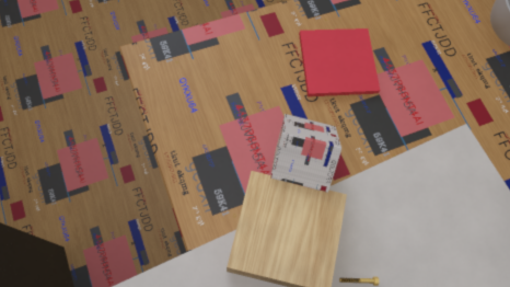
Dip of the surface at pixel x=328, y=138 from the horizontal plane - 51 degrees
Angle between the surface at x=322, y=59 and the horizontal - 0 degrees
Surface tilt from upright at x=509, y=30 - 6 degrees
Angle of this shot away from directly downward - 21 degrees
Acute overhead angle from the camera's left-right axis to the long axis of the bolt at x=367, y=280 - 2 degrees
